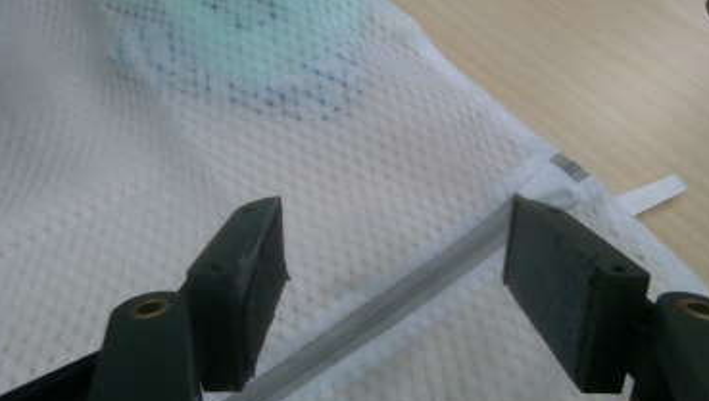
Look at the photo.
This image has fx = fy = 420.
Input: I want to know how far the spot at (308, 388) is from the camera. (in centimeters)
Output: approx. 16.1 cm
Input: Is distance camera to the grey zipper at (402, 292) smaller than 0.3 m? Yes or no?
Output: yes
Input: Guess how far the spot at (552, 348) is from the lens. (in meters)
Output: approx. 0.085 m
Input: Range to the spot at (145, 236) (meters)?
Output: approx. 0.192 m
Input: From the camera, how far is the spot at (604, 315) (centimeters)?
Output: approx. 7.1 cm
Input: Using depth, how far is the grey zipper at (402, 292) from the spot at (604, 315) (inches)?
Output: approx. 4.3 in
